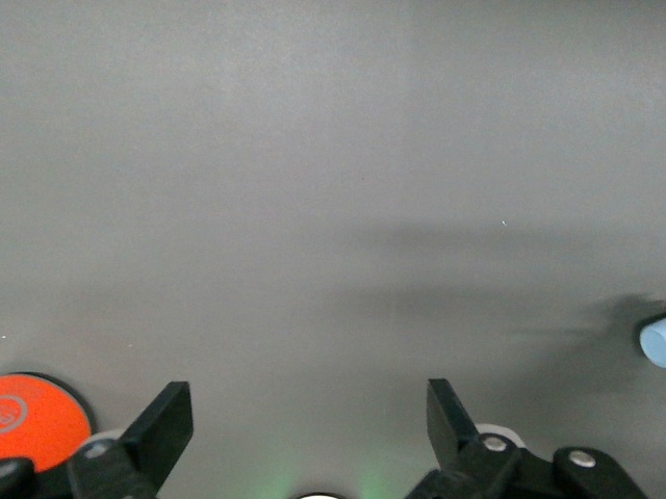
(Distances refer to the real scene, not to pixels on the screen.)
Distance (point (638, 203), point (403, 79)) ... 335 millimetres
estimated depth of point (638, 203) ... 503 millimetres
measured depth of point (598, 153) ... 488 millimetres
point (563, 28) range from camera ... 451 millimetres
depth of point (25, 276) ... 545 millimetres
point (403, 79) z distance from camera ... 470 millimetres
